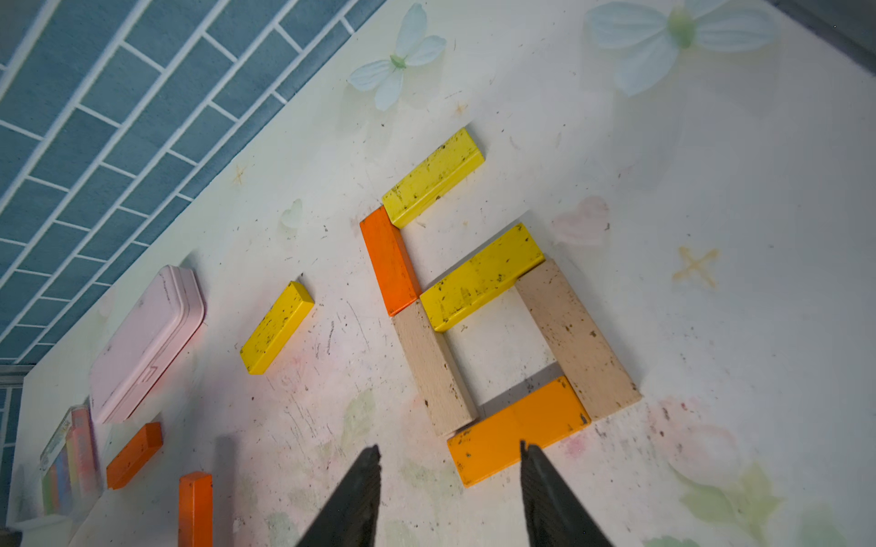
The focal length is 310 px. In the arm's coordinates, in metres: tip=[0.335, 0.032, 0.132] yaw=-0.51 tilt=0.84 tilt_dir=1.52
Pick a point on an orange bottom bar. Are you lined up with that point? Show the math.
Orange bottom bar: pixel (517, 430)
Going straight down, the gripper lands at: (522, 418)
Gap right in the image: about -0.003 m
Gap up in the image: about -0.006 m
Image right, in the arm's axes = (cos(yaw), sin(yaw)) = (cos(-0.51), sin(-0.51)) = (0.873, -0.488)
Image up, in the arm's axes = (-sin(yaw), cos(yaw)) = (0.488, 0.873)
Move = gap right * image right + gap up * image up = -0.003 * (0.873, -0.488) + (-0.006) * (0.488, 0.873) = (-0.006, -0.004) m
Goal = tip + move = (0.335, 0.032) + (-0.006, -0.004) = (0.329, 0.028) m
Distance to move = sqrt((-0.006)^2 + (-0.004)^2) = 0.007 m
Lined up (within 0.02 m)? 0.007 < 0.02, so yes
